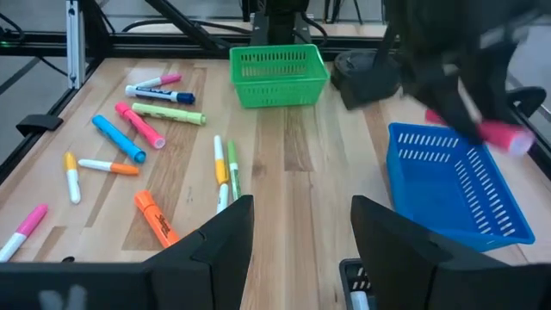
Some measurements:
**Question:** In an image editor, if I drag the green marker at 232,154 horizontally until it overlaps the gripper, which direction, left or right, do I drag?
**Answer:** right

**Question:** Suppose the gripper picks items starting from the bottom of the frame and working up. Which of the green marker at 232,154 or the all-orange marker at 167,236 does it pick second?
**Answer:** the green marker

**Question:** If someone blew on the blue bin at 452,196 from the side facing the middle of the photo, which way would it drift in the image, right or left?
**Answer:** right

